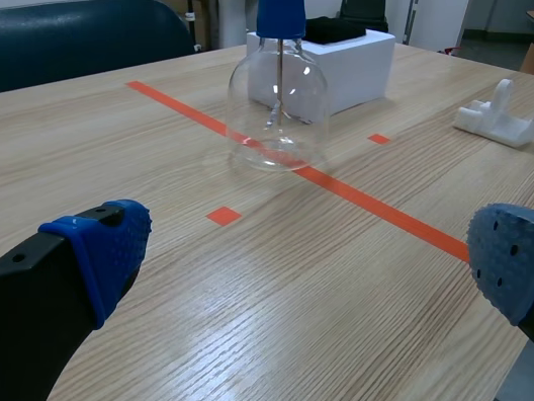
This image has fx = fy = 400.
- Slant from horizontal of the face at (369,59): 90°
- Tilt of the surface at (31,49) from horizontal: 67°
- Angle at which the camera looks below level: 34°
